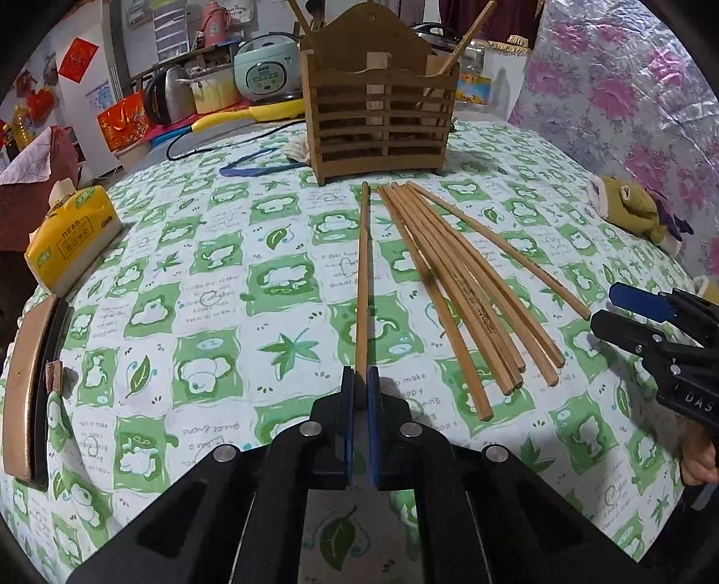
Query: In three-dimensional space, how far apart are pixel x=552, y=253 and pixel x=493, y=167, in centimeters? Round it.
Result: about 17 centimeters
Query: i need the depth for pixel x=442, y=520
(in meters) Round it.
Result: about 0.04 meters
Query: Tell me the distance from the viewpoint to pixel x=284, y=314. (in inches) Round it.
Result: about 6 inches
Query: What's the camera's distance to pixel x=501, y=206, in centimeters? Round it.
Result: about 24 centimeters
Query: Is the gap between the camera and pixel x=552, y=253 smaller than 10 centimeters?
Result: no
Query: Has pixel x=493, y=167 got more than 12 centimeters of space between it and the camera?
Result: yes
